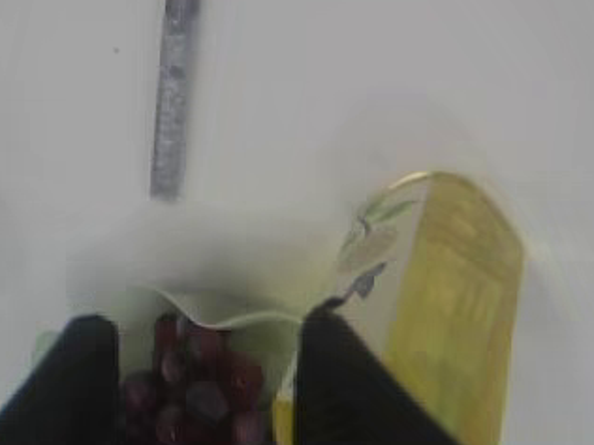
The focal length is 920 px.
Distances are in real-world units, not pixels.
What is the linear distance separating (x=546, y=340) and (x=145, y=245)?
7.41 inches

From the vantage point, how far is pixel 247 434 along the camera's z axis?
420 mm

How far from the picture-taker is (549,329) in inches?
16.31

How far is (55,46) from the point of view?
407 millimetres

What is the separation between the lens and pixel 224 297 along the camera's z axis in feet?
1.488

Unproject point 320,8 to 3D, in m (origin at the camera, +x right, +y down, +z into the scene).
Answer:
(0.009, -0.084, 0.361)

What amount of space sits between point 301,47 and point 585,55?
0.105 m

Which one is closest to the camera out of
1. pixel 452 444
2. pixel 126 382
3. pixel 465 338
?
pixel 452 444

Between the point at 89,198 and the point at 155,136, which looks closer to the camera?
the point at 155,136

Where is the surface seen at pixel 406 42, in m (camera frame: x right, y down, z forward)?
(0.042, -0.069, 0.359)

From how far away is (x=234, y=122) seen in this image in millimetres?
402

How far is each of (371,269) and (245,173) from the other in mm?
94

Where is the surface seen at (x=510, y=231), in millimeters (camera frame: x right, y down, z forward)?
(85, 3, 389)

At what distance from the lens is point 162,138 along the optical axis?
0.405 meters

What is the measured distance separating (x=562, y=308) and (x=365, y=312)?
0.397 ft

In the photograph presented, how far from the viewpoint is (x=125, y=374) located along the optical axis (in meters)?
0.474

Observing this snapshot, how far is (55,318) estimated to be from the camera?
1.669ft

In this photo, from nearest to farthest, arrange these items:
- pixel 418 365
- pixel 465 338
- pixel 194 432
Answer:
pixel 418 365 → pixel 465 338 → pixel 194 432

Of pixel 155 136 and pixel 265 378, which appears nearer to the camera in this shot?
pixel 155 136

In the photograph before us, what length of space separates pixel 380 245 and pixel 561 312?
0.319 ft

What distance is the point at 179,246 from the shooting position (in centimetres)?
45.2

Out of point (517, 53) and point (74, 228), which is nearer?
point (517, 53)
